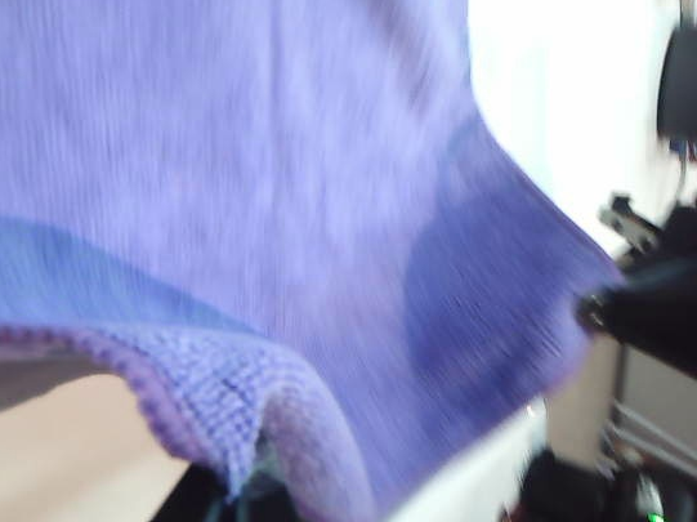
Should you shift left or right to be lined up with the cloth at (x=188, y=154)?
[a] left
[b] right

a

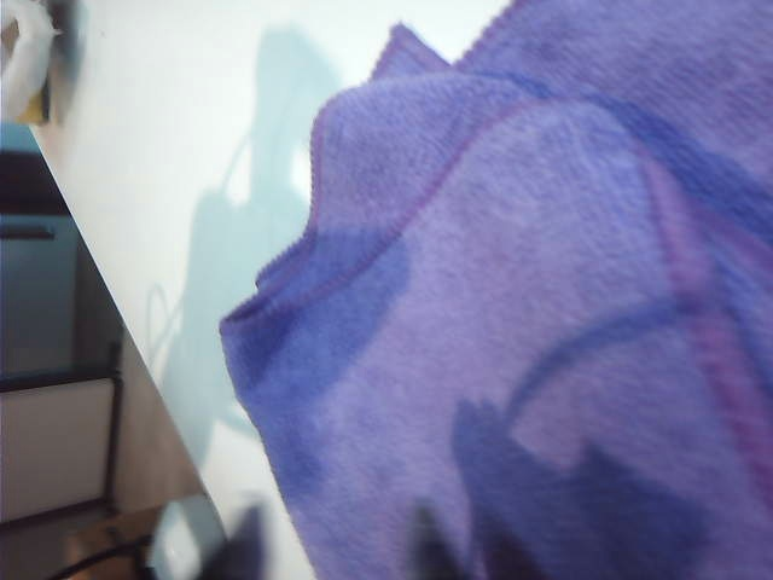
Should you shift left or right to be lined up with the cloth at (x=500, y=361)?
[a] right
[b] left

a

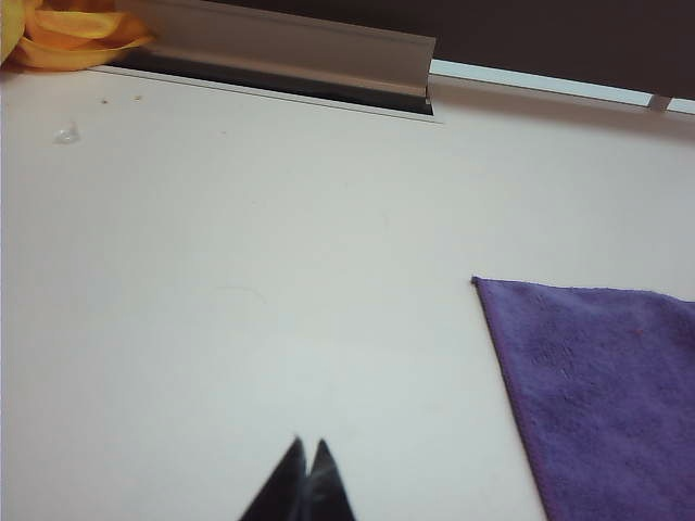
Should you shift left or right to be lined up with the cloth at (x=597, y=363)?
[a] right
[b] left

a

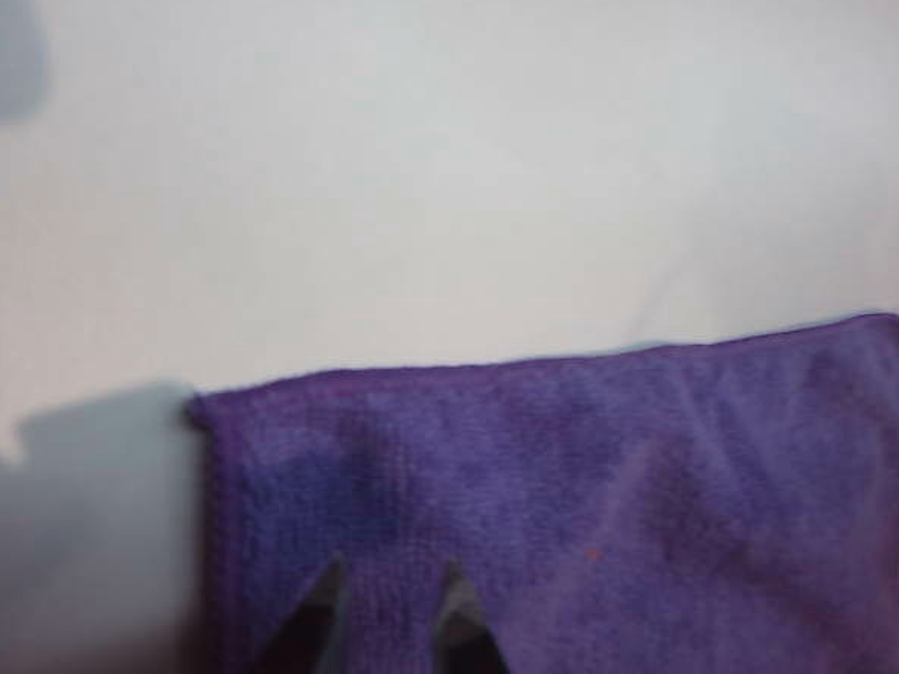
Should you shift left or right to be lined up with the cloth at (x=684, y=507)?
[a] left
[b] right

b

